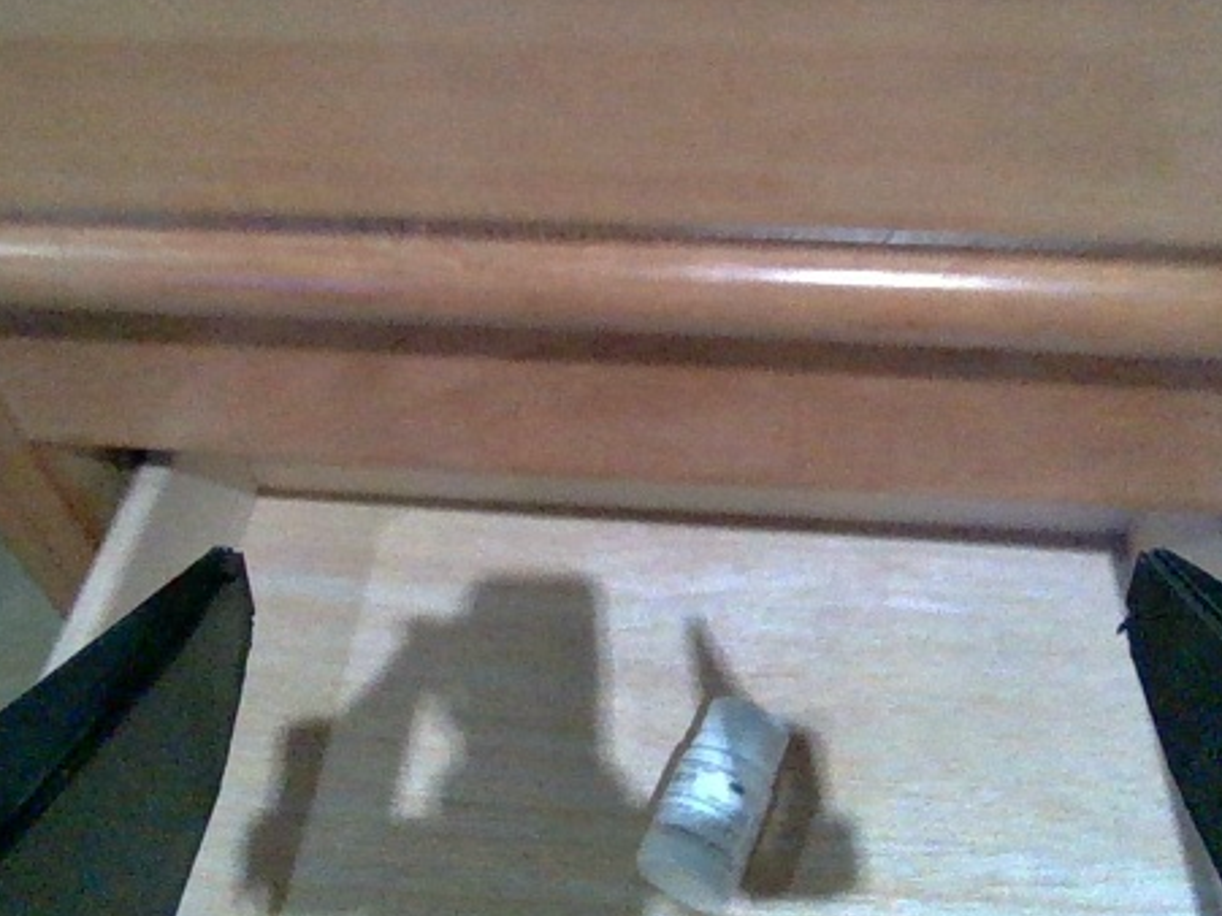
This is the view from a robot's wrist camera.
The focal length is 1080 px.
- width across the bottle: 32 mm
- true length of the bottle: 61 mm
